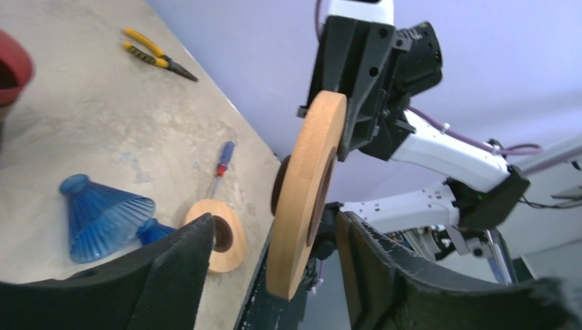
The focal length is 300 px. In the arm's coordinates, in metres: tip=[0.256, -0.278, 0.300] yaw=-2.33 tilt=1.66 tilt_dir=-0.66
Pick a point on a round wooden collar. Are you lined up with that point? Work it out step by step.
Round wooden collar: pixel (300, 196)
Where the gripper would land, going straight down: (279, 216)
Error right in the image ≈ -0.017 m (as if seen from straight overhead; perspective puts the point's pixel right of the landing spot)
Error up in the image ≈ -0.016 m (as if seen from straight overhead; perspective puts the point's pixel above the landing spot)
Image right, in the arm's axes = (cos(yaw), sin(yaw)) = (cos(-2.33), sin(-2.33)) = (-0.688, -0.725)
Image up, in the arm's axes = (-sin(yaw), cos(yaw)) = (0.725, -0.688)
Move = error right × image right + error up × image up = -0.017 × (-0.688, -0.725) + (-0.016) × (0.725, -0.688) = (0.000, 0.023) m
New position = tip + move = (0.256, -0.278) + (0.000, 0.023) = (0.256, -0.255) m
Distance to move = √(0.000² + 0.023²) = 0.023 m
Lined up (within 0.02 m)? 0.023 ≥ 0.02, so no
